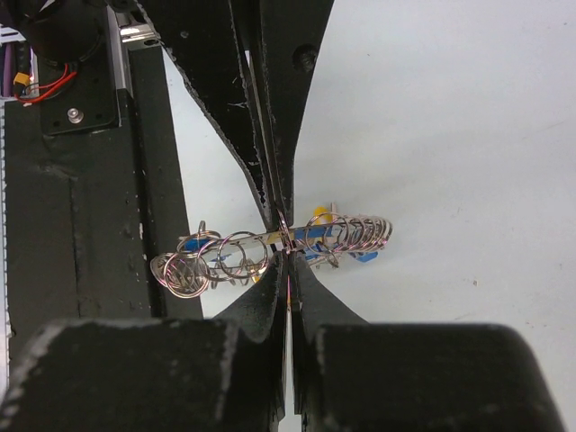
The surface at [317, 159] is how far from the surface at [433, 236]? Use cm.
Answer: About 13.4 centimetres.
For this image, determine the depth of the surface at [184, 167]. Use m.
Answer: About 0.345 metres.
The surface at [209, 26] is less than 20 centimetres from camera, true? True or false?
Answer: True.
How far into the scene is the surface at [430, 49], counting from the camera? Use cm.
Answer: About 38.6 centimetres.
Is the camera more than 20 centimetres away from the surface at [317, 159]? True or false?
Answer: True.
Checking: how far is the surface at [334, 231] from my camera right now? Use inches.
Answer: About 7.7 inches.
